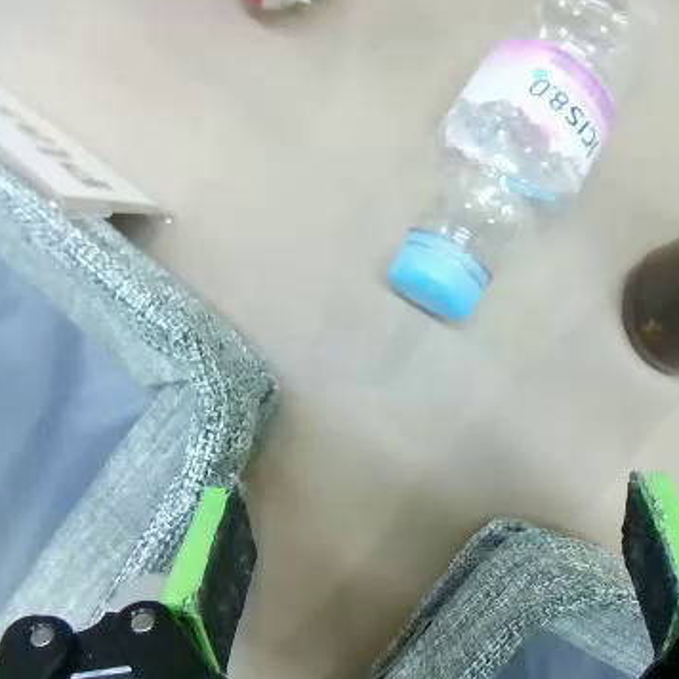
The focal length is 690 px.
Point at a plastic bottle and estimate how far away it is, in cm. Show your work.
Location: (525, 128)
Edges: (464, 88), (592, 161)
Apparent span = √((592 - 464)² + (161 - 88)²) = 147 px
Physical span ≈ 5.0 cm
Distance = focal length × physical span / apparent span = 690 × 5.0 / 147 = 23.5 cm
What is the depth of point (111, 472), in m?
0.220
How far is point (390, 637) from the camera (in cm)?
24.0
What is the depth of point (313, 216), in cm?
25.6
